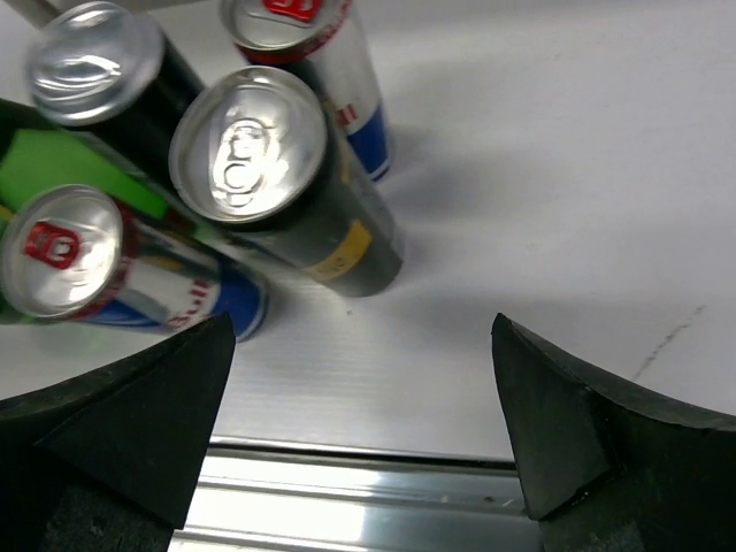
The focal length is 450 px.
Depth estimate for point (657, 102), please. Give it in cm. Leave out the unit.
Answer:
27.1
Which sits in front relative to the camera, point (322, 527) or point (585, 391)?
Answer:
point (585, 391)
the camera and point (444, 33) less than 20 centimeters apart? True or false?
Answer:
false
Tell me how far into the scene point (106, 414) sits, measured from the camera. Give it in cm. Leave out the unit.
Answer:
8.3
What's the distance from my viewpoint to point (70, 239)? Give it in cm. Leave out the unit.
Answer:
16.7
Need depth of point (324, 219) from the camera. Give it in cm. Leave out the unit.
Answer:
16.1
